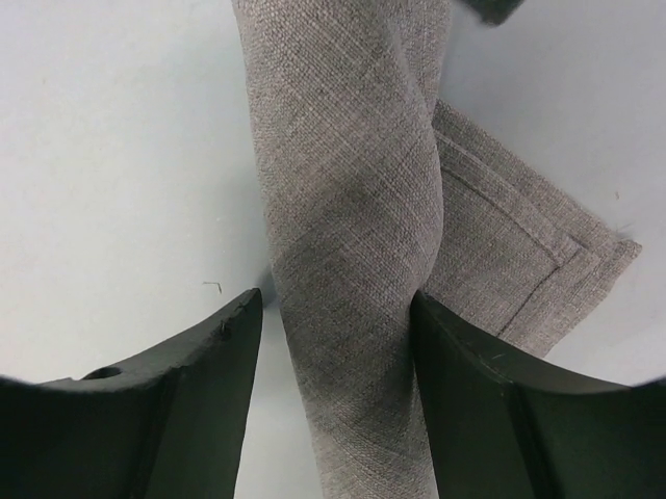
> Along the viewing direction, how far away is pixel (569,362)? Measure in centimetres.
About 17.8 centimetres from the camera.
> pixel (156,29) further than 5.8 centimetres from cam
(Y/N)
Y
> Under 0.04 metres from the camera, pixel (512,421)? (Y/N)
N
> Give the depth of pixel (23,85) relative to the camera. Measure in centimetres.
I'd estimate 14.3 centimetres.
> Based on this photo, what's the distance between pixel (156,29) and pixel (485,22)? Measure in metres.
Around 0.118 metres.
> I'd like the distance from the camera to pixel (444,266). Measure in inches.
6.3 inches from the camera.
